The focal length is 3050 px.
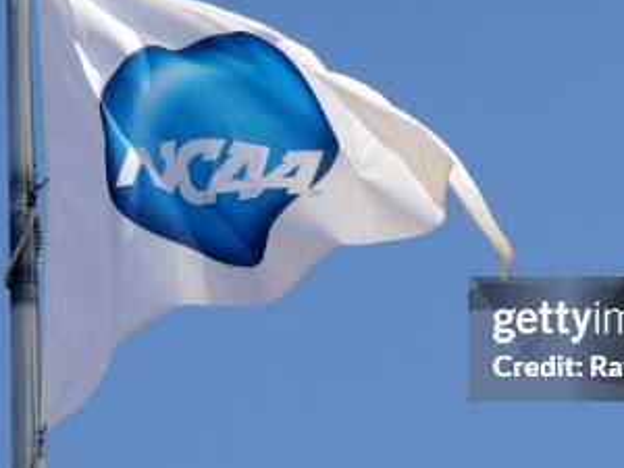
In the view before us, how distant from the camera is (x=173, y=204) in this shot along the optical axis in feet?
75.6

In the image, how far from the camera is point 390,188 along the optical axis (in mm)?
23570

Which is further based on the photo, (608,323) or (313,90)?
(608,323)

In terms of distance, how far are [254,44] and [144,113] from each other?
119cm

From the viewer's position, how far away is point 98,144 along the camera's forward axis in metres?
23.2

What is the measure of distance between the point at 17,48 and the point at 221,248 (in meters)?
2.22

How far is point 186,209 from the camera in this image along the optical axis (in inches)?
907

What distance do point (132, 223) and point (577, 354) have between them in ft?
31.1

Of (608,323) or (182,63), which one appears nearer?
(182,63)

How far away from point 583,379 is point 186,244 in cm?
918

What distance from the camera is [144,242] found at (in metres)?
23.0

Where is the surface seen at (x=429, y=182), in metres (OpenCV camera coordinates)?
(0.91, -0.40, 23.72)

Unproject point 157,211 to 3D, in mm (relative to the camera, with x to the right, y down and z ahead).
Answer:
(-1167, -173, 23018)

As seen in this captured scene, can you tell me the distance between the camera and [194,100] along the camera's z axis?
23.6 meters

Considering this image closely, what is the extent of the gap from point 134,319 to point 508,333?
981 cm

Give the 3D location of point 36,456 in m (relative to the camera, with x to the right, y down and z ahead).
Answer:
(-1.90, 1.54, 21.14)

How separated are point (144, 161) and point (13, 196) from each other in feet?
5.37

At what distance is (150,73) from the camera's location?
77.7ft

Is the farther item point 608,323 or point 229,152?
point 608,323

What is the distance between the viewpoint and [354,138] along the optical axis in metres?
23.8

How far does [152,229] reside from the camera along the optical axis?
23.0m
